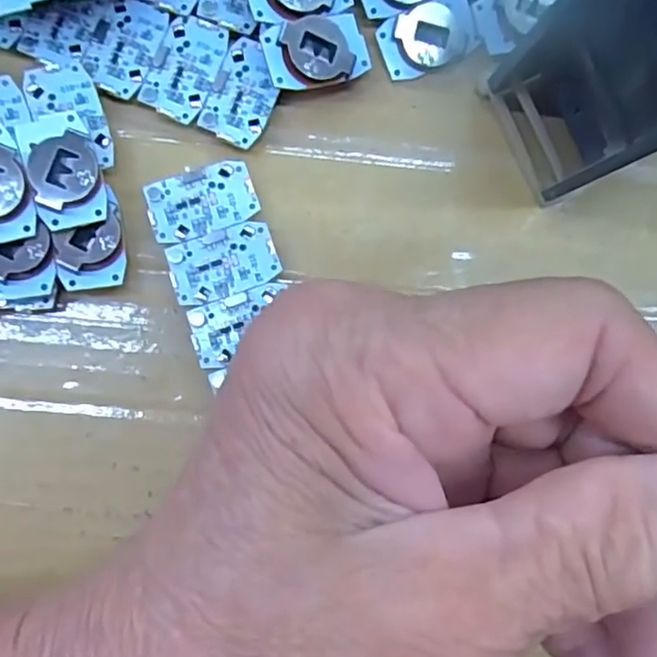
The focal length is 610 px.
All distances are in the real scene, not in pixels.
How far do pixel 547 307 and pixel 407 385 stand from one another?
0.027 meters

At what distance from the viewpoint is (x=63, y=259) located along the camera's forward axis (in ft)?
0.529

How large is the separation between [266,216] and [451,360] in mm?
94

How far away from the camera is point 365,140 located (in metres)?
0.179

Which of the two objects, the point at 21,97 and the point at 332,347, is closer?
the point at 332,347

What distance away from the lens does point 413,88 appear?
18.2 cm

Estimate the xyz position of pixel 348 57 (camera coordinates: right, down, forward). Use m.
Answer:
(0.005, -0.075, 0.169)

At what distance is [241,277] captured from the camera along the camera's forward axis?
0.169m

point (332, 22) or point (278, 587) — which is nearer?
point (278, 587)

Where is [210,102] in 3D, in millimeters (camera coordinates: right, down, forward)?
(-33, -64, 173)

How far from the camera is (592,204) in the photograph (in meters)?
0.180

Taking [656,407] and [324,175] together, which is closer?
[656,407]

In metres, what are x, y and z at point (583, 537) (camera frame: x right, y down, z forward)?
(0.038, 0.031, 0.091)

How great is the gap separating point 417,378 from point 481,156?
11.0 centimetres

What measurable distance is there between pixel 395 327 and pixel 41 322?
11.5 cm

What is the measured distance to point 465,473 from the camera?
12.1 centimetres

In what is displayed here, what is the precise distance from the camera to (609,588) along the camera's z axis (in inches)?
3.54

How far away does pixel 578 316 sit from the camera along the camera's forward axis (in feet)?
0.321

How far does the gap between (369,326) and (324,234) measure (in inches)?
3.41

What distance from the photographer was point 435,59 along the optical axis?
0.178 meters

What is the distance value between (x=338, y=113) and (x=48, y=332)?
0.103 m
